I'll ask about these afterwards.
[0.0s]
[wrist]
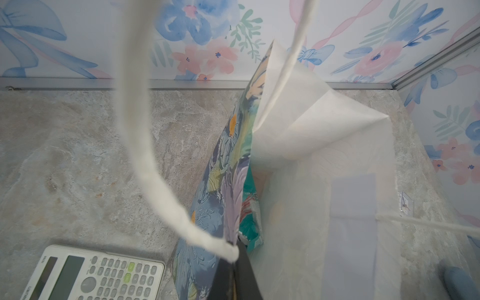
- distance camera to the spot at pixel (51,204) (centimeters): 26.8
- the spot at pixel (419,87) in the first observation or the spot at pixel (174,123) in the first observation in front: spot at pixel (174,123) in the first observation
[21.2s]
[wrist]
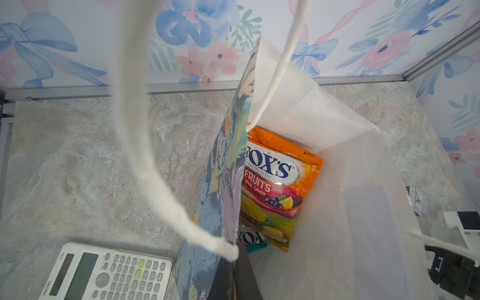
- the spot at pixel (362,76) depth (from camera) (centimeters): 58.7
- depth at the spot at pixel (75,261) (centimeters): 25.8
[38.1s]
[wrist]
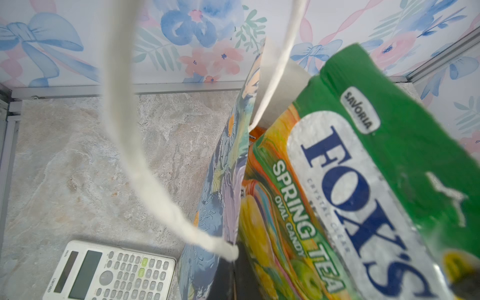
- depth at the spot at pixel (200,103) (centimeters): 40.0
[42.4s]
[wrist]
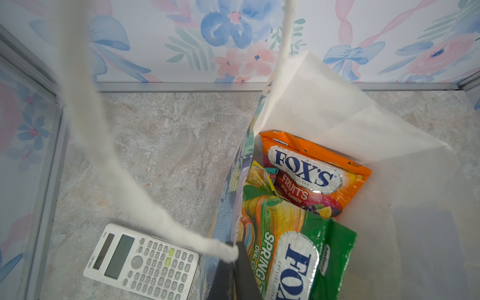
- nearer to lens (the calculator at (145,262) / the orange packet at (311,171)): orange packet
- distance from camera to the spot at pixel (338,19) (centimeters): 32.9
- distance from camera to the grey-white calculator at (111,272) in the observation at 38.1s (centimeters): 26.1
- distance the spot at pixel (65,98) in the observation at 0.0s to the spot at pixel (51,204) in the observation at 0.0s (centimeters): 18.2
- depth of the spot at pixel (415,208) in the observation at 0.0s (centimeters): 49.4
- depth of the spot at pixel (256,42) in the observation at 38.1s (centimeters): 37.1
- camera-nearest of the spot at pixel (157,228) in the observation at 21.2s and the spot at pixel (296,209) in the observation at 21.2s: spot at pixel (296,209) in the observation at 21.2s
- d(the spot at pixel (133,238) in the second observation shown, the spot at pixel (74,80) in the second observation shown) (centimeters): 32.9
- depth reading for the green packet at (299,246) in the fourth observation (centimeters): 14.8
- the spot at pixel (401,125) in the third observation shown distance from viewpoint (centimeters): 6.6
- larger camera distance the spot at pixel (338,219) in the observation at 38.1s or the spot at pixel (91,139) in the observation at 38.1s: spot at pixel (91,139) in the observation at 38.1s
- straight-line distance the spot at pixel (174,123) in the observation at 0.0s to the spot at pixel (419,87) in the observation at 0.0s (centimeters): 87.8
